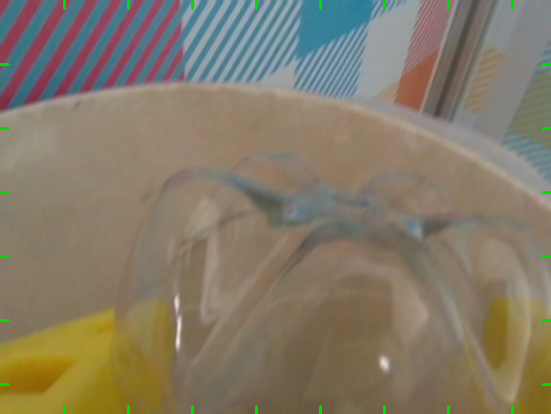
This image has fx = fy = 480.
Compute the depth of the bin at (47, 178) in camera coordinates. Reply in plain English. As far as I can tell, the bin at (47, 178) is 17 cm from the camera.
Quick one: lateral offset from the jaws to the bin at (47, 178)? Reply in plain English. Measured sideways from the fingers, the position of the bin at (47, 178) is 10 cm left.
